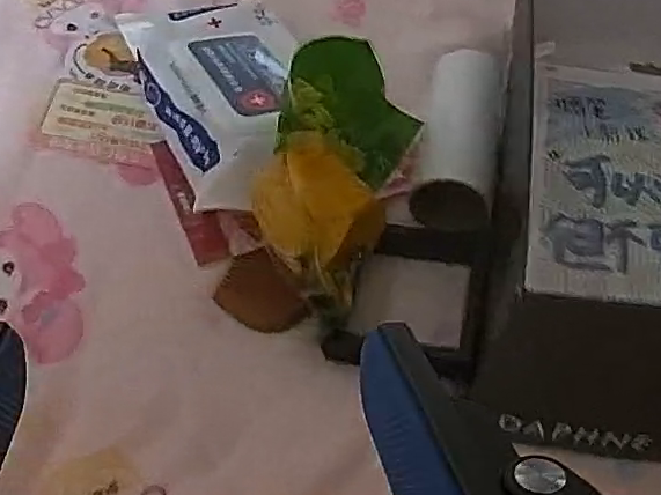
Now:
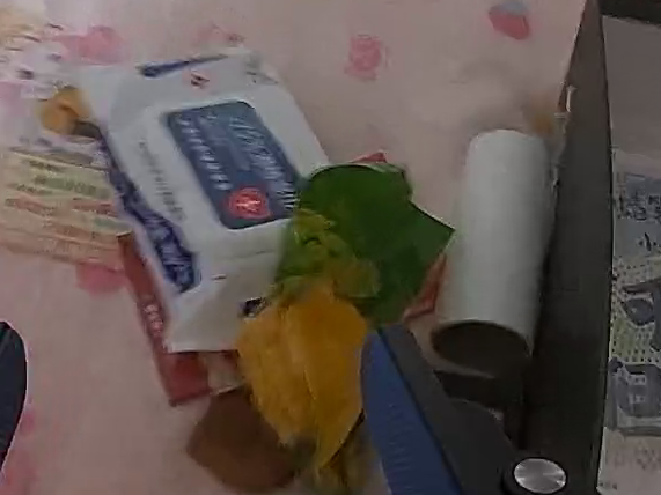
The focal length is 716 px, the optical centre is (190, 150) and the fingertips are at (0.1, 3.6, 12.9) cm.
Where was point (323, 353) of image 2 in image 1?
[320, 189]
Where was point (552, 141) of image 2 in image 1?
[503, 58]
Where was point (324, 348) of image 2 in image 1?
[320, 186]
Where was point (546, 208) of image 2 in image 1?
[499, 106]
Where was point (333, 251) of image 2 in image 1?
[326, 125]
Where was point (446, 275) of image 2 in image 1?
[418, 155]
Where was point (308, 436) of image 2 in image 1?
[310, 249]
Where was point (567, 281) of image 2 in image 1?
[517, 160]
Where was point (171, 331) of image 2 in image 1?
[198, 202]
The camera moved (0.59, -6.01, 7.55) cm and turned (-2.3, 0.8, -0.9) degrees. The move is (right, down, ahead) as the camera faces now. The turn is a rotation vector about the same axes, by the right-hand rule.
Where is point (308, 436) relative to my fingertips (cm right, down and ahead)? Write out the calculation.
In image 1: (310, 249)
Lens distortion: too large to triangulate
Depth by eye ≈ 21.1 cm
Right of the camera ≈ 3.7 cm
Down from the camera ≈ 9.1 cm
Offset = (right, down, depth) - fingertips = (3.7, 9.1, 21.1) - (0.1, 3.6, 12.9) = (3.6, 5.5, 8.2) cm
If I closed now, would that point be between the fingertips? no
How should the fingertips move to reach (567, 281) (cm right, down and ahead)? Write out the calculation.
In image 1: (517, 160)
Lens distortion: too large to triangulate
Depth by eye ≈ 22.6 cm
Right of the camera ≈ 13.4 cm
Down from the camera ≈ 4.7 cm
Offset = (right, down, depth) - fingertips = (13.4, 4.7, 22.6) - (0.1, 3.6, 12.9) = (13.3, 1.1, 9.7) cm
If I closed now, would that point be between the fingertips? no
